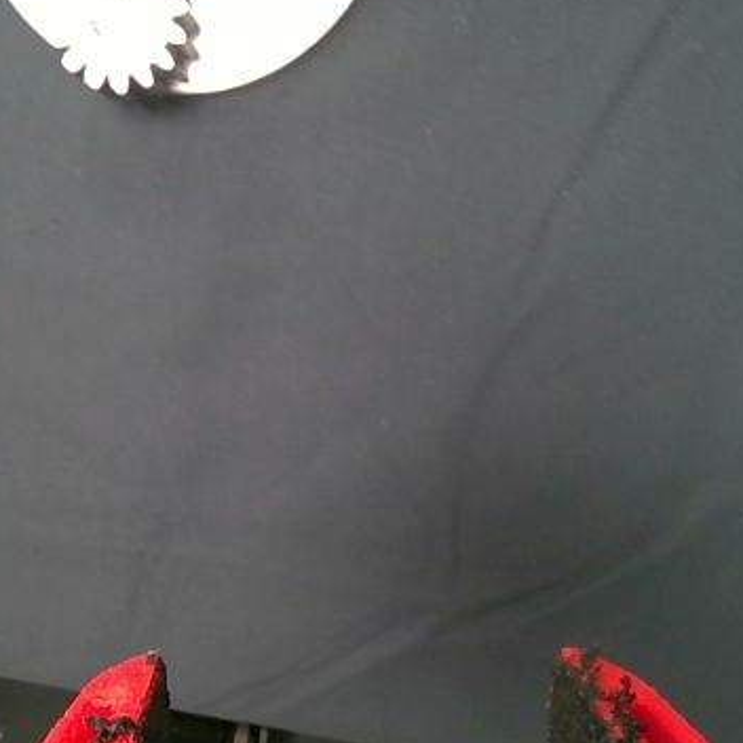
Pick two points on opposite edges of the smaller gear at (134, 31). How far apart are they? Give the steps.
Actual span ≈ 3.5 cm
Edges: (70, 31), (191, 31)
Apparent span = 191 − 70 = 121 px
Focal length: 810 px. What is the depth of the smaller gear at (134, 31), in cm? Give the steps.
Depth = focal length × actual span / apparent span = 810 × 3.5 / 121 = 23.4 cm
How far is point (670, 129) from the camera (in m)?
0.268
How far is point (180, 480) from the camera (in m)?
0.310
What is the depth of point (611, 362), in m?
0.289
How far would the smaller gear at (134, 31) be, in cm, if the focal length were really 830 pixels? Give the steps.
Depth = focal length × actual span / apparent span = 830 × 3.5 / 121 = 24.0 cm
